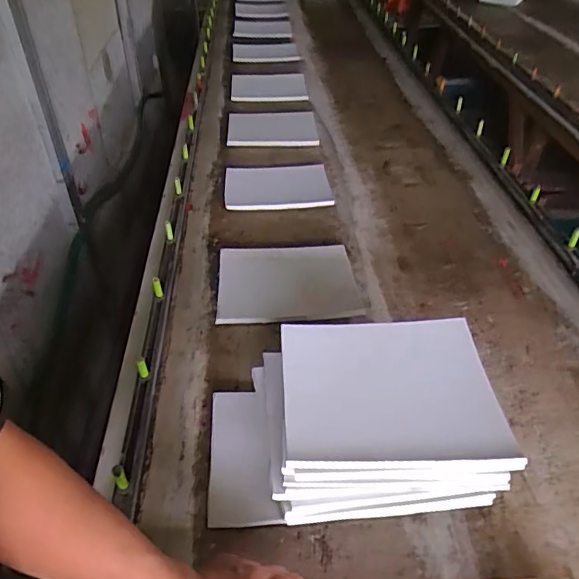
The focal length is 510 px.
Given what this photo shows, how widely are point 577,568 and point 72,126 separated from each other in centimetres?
136.1

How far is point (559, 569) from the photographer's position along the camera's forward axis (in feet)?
2.036

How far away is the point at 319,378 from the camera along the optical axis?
667mm

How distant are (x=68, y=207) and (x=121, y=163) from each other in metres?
0.508

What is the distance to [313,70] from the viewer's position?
5.419 feet

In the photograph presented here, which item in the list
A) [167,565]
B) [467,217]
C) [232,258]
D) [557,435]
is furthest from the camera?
[467,217]

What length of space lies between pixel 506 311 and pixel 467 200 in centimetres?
36.8

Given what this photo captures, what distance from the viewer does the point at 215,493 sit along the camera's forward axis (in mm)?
668

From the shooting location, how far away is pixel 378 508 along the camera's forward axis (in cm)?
64.2

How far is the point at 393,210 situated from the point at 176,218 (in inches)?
19.27

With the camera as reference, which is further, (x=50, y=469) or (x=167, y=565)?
(x=167, y=565)

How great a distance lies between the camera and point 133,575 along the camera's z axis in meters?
0.473

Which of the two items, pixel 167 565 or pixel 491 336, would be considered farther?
pixel 491 336

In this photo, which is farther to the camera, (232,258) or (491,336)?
(232,258)

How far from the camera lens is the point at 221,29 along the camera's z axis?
1.946 meters

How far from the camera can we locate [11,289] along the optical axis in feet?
3.318

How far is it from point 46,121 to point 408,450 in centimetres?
106.6

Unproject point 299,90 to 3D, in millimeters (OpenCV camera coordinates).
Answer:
(30, -579, 1472)

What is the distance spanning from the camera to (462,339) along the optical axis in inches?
27.73

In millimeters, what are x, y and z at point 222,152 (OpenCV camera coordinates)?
(-180, -367, 1350)

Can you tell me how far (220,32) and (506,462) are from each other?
6.189 ft

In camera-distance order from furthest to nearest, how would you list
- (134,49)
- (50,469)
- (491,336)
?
(134,49) > (491,336) > (50,469)

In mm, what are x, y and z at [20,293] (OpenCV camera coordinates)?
(-555, 8, 1044)
